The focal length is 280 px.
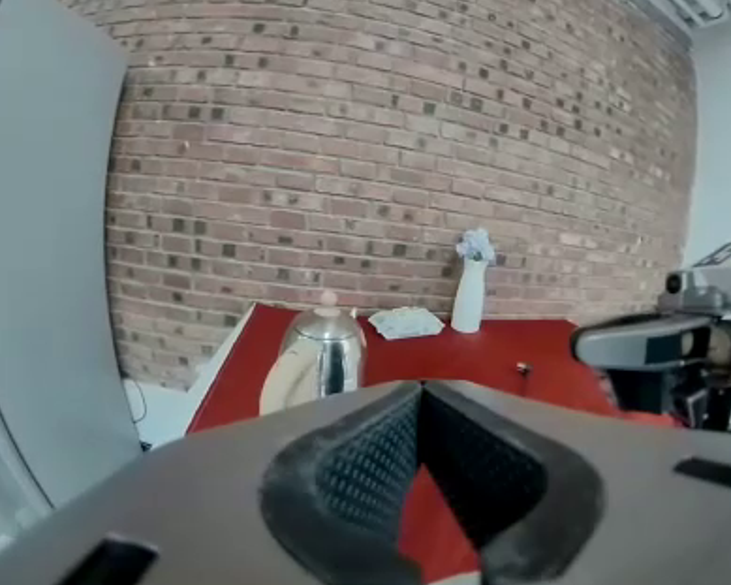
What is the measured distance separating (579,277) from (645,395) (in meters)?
1.09

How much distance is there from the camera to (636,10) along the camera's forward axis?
572 mm

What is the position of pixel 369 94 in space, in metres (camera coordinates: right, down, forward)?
(-0.008, -0.602, 0.741)

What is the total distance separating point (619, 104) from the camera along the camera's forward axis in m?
0.76

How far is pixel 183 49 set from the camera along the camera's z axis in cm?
65.1

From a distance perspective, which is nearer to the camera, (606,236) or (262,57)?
(262,57)

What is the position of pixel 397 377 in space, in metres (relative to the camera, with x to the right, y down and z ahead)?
(0.069, 0.193, 0.643)

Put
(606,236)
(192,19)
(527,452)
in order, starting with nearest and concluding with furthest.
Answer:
(527,452) → (192,19) → (606,236)

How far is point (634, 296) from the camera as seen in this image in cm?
107.3

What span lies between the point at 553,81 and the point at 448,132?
0.52 meters

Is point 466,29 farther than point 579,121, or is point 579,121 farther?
point 579,121

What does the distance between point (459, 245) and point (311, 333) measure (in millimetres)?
617

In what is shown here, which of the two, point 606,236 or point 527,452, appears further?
point 606,236

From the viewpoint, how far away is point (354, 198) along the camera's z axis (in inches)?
33.26

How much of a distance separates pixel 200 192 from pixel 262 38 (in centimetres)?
52.2

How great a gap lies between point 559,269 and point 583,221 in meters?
0.24

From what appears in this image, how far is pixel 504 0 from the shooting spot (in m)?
0.62

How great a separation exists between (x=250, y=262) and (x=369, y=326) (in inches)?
16.59

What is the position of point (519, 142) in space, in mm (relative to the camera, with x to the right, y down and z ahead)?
(539, -525, 808)

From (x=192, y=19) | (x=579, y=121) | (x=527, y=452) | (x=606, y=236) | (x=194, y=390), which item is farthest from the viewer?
(x=606, y=236)

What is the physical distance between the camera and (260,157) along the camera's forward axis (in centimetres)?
78.7

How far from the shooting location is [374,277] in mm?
932

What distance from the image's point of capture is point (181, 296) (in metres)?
0.91
